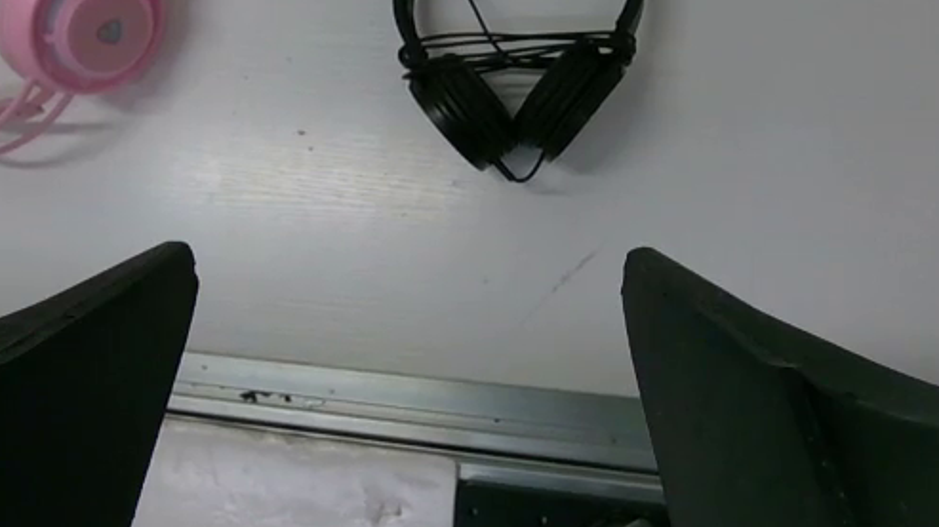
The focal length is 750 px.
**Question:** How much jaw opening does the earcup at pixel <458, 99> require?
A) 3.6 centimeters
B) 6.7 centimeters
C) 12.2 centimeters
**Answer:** A)

